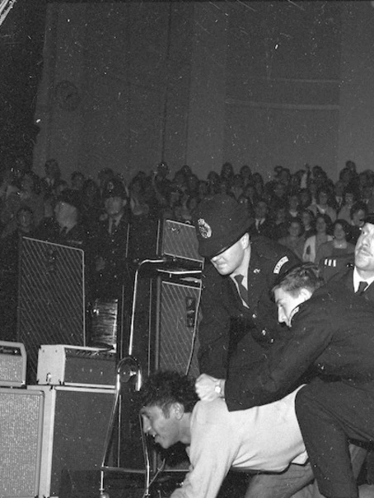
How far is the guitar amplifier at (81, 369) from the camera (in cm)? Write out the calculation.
Endpoints: (37, 364), (116, 368)
Physical span ≈ 37.8 cm
Apparent span = √((116 - 37)² + (368 - 364)²) = 79 px
Focal length ≈ 800 px
Depth = focal length · physical span / apparent span = 800 · 37.8 / 79 = 382.8 cm
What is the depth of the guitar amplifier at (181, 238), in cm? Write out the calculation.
Endpoints: (159, 241), (197, 240)
Physical span ≈ 18.0 cm
Apparent span = √((197 - 159)² + (241 - 240)²) = 38 px
Depth = focal length · physical span / apparent span = 800 · 18.0 / 38 = 378.9 cm
